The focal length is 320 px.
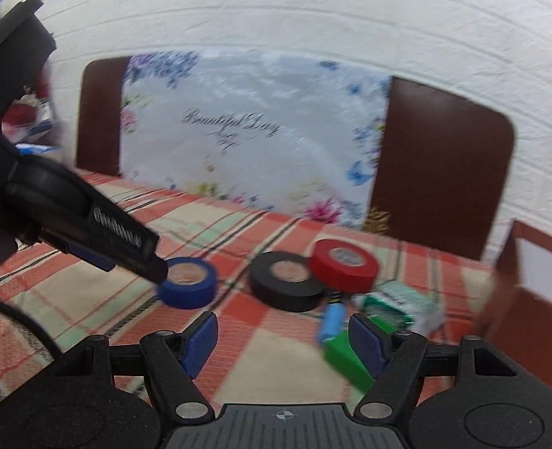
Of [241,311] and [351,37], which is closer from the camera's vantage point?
[241,311]

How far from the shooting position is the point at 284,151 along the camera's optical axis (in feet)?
1.53

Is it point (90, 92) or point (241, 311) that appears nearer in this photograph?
point (241, 311)

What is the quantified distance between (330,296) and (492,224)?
0.32m

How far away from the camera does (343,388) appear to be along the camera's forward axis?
0.19 meters

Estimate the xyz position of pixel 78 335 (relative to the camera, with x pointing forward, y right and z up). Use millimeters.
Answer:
(186, -146, -79)

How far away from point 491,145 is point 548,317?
0.35 meters

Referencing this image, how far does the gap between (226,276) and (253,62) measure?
1.105ft

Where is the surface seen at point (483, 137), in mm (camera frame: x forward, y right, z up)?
(372, 301, 132)

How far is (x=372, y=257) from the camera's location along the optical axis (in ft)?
1.02

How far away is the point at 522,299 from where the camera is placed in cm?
12.3

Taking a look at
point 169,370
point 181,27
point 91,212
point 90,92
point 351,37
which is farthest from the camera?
point 90,92

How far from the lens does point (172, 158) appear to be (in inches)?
20.81

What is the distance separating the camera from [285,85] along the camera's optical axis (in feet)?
1.44

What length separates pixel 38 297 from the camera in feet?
0.69

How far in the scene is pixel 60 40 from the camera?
557 mm

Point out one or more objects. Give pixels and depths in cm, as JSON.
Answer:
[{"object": "green box", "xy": [346, 362], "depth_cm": 19.4}, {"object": "red tape roll", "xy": [344, 264], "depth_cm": 28.6}, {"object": "pale green-and-white packet", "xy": [404, 305], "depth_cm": 24.9}, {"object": "black tape roll", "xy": [287, 286], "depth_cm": 26.8}, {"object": "floral sheet", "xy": [241, 131], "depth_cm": 47.7}, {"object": "blue tape roll", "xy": [189, 284], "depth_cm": 24.9}]

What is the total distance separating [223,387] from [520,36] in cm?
59.7
